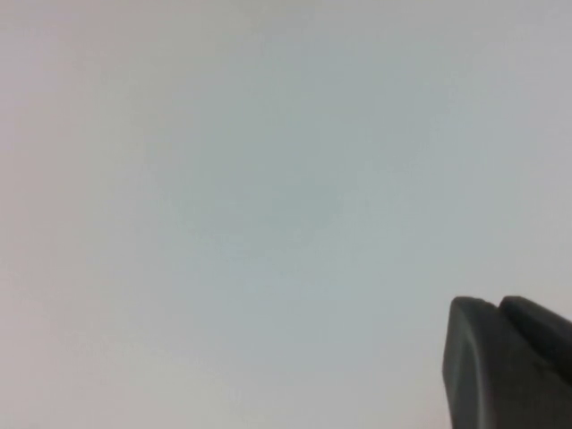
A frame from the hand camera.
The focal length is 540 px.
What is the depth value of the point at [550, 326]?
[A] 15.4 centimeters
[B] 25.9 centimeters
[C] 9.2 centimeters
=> [C]
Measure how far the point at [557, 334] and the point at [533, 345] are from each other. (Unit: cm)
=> 0.4 centimeters.
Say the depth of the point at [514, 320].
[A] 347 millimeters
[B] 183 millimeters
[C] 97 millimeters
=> [C]
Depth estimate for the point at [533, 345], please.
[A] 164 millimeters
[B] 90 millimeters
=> [B]
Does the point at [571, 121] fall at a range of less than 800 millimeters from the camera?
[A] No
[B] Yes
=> [B]
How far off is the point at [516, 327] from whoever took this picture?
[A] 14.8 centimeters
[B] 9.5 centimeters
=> [B]
